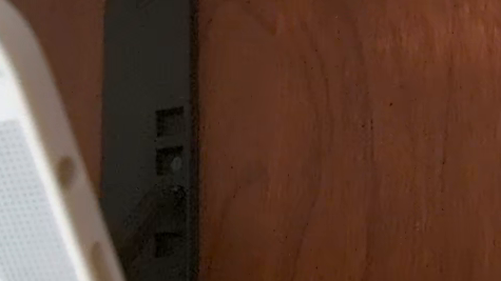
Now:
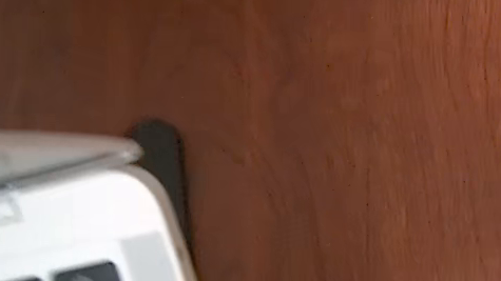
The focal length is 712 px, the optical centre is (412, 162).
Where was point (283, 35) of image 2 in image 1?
out of view
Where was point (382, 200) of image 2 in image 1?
[471, 98]
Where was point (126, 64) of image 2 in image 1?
out of view
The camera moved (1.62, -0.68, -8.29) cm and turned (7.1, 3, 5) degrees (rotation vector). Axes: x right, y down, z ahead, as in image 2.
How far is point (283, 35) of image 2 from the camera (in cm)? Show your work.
Match in image 1: out of view, so can't triangulate
Depth ≈ 29.7 cm
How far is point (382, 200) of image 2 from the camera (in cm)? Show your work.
Match in image 1: (471, 98)
Lens distortion: small
Corrected for the turn = (471, 98) rotated by (-7.1, -3, -5) degrees = (432, 183)
Disparity in x = 432 - 382 = 50 px
Pixels from centre = 432 - 412 = 20 px
Depth = (focal length × move right - pixels from centre × move ahead) / disparity = (712 × 1.62 - 20 × (-8.29)) / 50 = (1153.44 - (-165.8)) / 50 = 1319.24 / 50 = 26.4 cm
